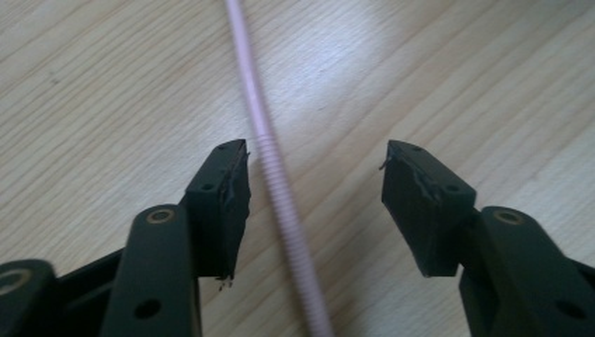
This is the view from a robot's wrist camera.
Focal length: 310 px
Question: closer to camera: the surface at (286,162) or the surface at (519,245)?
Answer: the surface at (519,245)

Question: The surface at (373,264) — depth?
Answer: approximately 12 centimeters

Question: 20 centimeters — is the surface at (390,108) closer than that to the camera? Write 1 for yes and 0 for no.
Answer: 1

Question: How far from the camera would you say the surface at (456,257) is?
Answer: approximately 8 centimeters

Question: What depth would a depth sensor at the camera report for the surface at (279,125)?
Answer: approximately 12 centimeters

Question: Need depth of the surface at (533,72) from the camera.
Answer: approximately 13 centimeters

